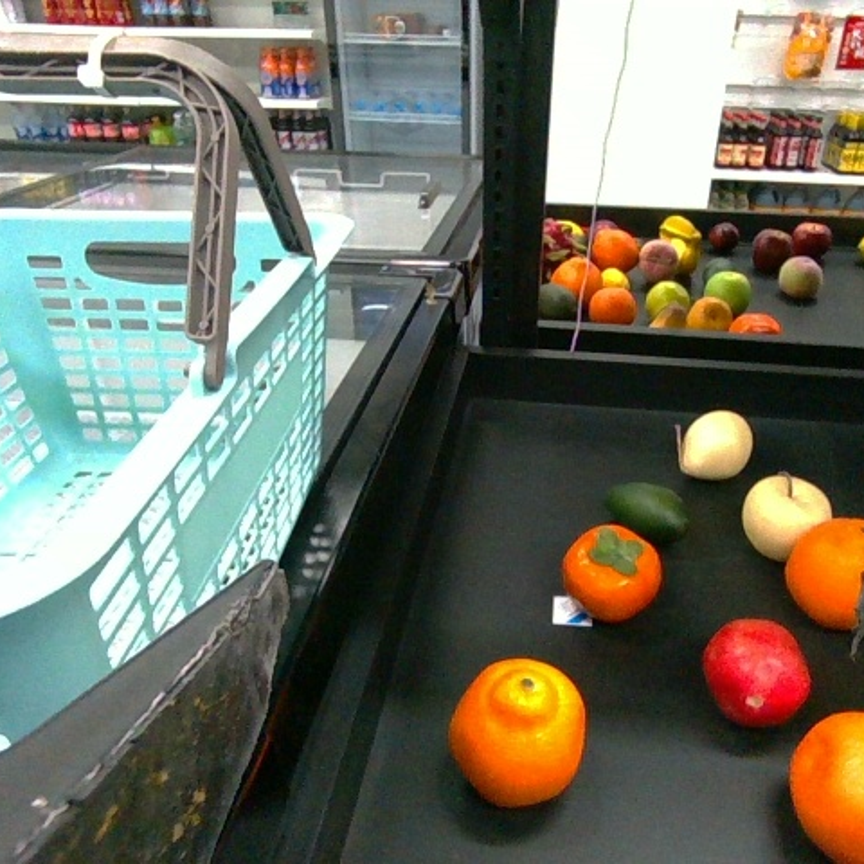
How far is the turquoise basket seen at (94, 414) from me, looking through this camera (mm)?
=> Roughly 545 millimeters.
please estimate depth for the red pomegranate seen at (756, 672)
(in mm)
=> The depth is 514 millimeters.
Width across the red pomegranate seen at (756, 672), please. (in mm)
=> That'd be about 73 millimeters.
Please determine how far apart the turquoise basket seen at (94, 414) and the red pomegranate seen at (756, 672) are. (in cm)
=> Just about 52.9 centimeters.
